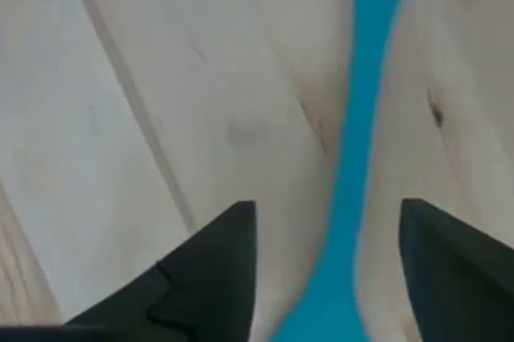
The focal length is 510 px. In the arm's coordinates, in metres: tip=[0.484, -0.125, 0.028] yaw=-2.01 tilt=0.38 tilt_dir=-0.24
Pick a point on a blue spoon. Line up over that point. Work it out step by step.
Blue spoon: pixel (358, 146)
Where the gripper would land: (335, 205)
Offset right in the image ≈ 0.007 m
Offset up in the image ≈ 0.016 m
Image right, in the arm's axes = (cos(yaw), sin(yaw)) = (cos(-2.01), sin(-2.01)) = (-0.425, -0.905)
Image up, in the arm's axes = (-sin(yaw), cos(yaw)) = (0.905, -0.425)
Move = offset right · image right + offset up · image up = 0.007 · (-0.425, -0.905) + 0.016 · (0.905, -0.425) = (0.012, -0.013) m
Goal = tip + move = (0.484, -0.125) + (0.012, -0.013) = (0.496, -0.138) m
Length of the move = √(0.012² + (-0.013)²) = 0.018 m
Lined up to begin with (within 0.02 m)? 0.018 < 0.02, so yes
